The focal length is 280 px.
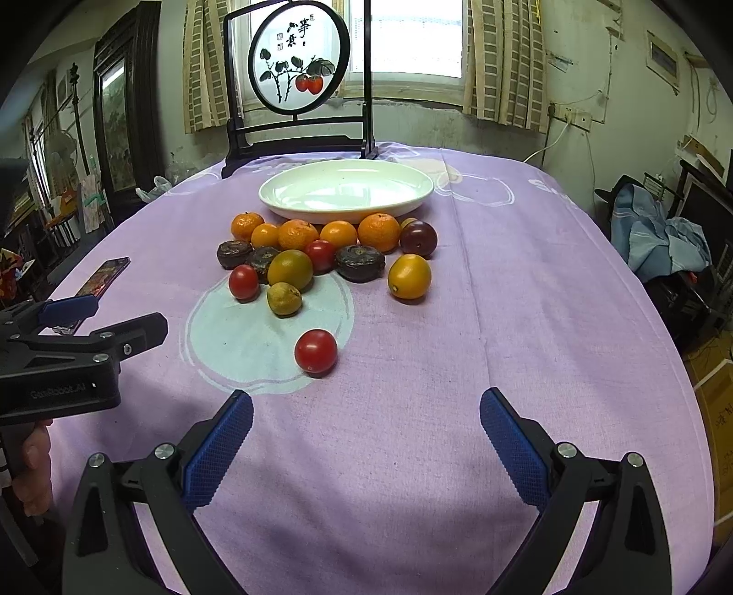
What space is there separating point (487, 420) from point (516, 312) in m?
0.156

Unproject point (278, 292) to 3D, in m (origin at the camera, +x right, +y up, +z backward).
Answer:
(-0.071, 0.015, -0.218)

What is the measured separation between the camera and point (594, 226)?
37.2 cm

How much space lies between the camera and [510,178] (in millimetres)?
481

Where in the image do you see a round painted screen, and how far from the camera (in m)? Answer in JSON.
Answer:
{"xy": [298, 83], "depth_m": 0.453}

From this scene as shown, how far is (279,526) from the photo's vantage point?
0.115 metres

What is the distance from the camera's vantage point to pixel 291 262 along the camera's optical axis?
0.236m

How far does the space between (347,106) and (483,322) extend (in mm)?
1192

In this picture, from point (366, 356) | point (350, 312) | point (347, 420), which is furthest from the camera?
point (350, 312)

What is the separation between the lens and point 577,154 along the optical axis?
2.786 feet

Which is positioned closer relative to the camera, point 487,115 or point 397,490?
point 397,490

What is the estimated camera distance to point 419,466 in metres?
0.142

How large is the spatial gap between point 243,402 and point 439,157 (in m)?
0.625

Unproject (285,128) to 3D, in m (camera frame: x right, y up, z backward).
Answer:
(-0.387, 0.861, -1.083)

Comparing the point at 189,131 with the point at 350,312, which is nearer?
the point at 350,312

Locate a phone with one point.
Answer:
(99,281)

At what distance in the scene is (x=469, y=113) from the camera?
823 mm

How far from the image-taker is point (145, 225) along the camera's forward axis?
39.0 centimetres

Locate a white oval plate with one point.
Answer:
(274, 202)

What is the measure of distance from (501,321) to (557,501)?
0.193 meters
